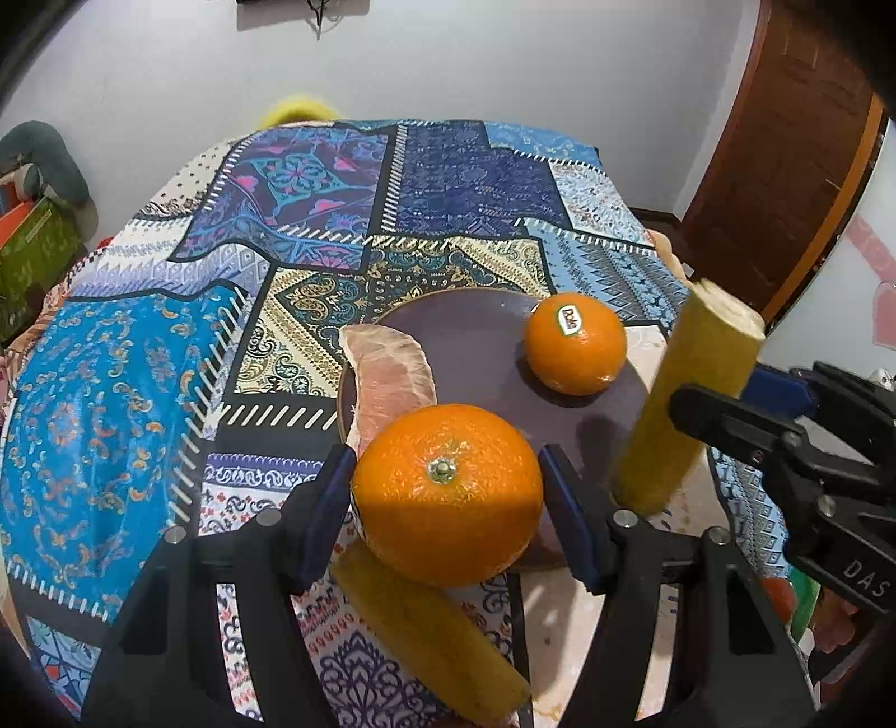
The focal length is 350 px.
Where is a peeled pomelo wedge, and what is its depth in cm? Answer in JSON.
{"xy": [393, 375], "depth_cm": 17.1}
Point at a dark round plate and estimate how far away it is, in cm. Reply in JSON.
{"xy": [468, 332], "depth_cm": 23.0}
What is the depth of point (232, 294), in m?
0.204
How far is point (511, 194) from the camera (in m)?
0.352
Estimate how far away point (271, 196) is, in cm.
27.7
